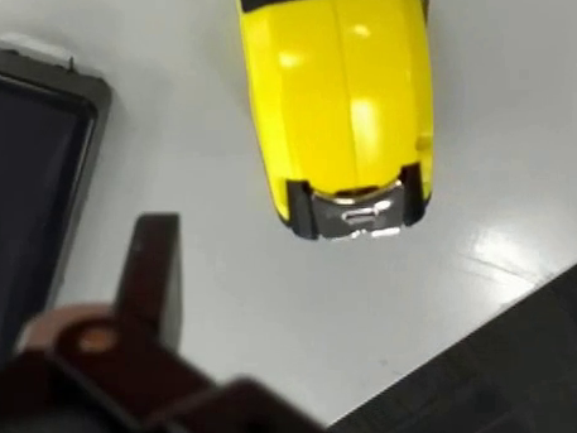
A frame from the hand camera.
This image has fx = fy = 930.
Determine whether the tape measure seen at (339, 80) is positioned farther from the camera than the surface at (532, 351). Write 1 for yes and 0 for no.
=> 0
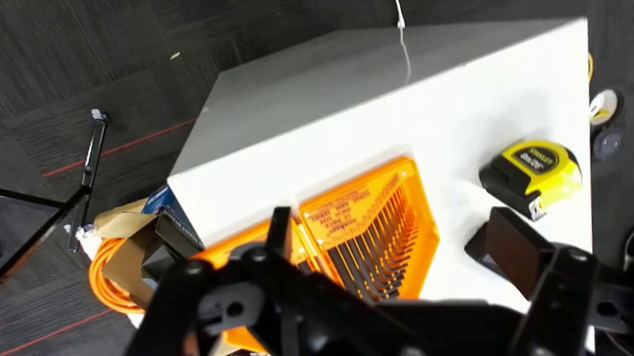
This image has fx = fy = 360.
Determine whether the surface at (620, 207) is positioned farther from the camera than the open orange hex key case seen at (371, 223). Write 1 for yes and 0 for no.
=> 1
